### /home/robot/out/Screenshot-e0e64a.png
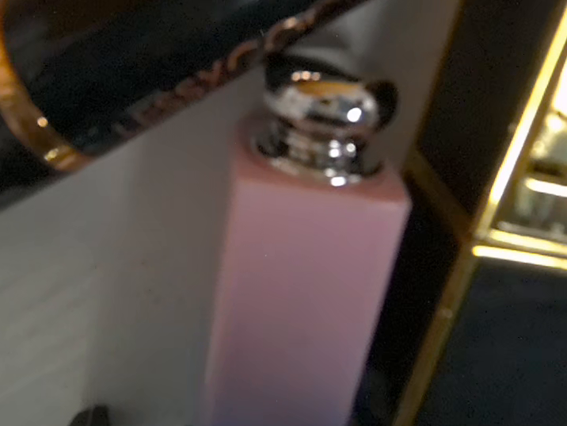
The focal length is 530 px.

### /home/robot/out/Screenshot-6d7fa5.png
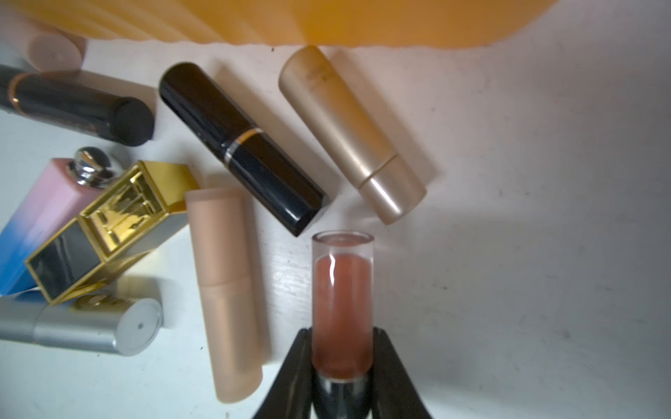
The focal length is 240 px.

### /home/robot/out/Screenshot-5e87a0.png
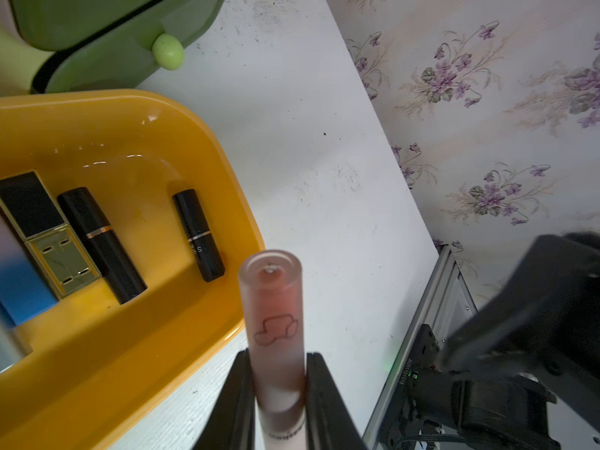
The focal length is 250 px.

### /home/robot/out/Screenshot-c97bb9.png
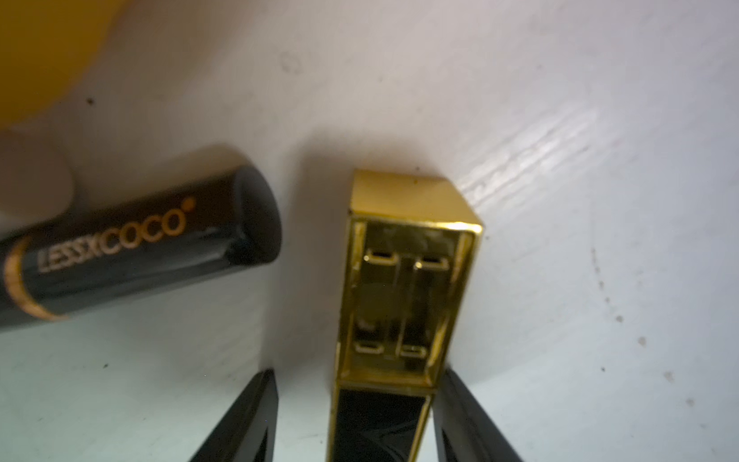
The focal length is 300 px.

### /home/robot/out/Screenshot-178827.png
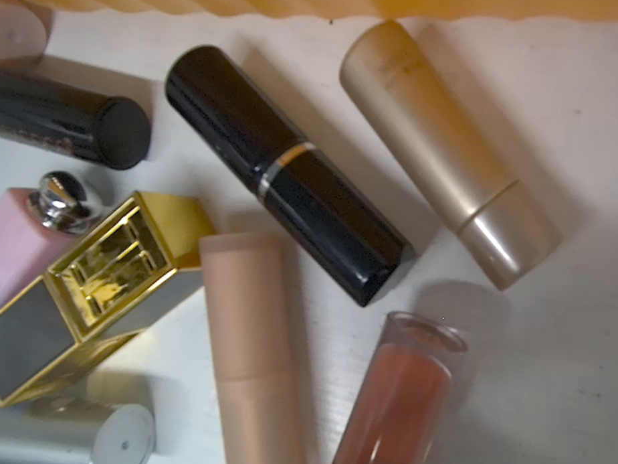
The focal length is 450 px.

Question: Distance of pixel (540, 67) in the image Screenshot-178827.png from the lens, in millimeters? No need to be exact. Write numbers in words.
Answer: one hundred six millimetres

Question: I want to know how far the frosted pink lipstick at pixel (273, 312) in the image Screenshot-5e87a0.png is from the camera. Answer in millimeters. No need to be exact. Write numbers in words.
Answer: sixty-nine millimetres

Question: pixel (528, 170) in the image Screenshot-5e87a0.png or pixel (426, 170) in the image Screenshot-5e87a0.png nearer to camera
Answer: pixel (528, 170) in the image Screenshot-5e87a0.png

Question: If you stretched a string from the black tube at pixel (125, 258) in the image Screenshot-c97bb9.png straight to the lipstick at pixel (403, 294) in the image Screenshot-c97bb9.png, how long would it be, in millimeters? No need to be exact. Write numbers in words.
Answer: fifty-four millimetres

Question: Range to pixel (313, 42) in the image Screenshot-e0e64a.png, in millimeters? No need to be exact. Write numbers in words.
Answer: sixty-five millimetres

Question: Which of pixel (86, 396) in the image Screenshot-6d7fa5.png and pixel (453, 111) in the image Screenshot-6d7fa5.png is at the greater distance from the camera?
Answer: pixel (86, 396) in the image Screenshot-6d7fa5.png

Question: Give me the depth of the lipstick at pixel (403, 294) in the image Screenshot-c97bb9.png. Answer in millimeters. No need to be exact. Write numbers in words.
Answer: sixty-two millimetres

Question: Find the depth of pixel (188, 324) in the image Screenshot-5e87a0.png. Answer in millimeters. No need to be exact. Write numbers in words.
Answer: one hundred ninety-five millimetres

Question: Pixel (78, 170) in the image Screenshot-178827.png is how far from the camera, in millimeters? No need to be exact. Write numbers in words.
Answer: one hundred seventy-one millimetres

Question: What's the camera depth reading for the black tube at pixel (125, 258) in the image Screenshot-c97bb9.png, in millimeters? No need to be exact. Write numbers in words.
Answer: fifty-six millimetres

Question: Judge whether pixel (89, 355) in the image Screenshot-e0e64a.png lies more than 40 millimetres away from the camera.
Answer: yes

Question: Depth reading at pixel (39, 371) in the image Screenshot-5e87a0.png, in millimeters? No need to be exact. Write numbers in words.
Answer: one hundred fifty millimetres

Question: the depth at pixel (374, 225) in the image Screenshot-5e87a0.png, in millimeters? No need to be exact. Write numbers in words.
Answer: four hundred twenty-two millimetres

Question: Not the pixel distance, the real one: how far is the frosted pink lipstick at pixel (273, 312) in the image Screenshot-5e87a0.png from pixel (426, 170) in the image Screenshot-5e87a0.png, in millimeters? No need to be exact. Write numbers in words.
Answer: five hundred seventy-seven millimetres

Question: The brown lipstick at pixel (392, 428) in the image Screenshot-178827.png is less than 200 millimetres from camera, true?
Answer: yes

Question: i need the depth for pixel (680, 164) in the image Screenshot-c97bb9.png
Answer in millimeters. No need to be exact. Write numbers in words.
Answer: sixty-five millimetres

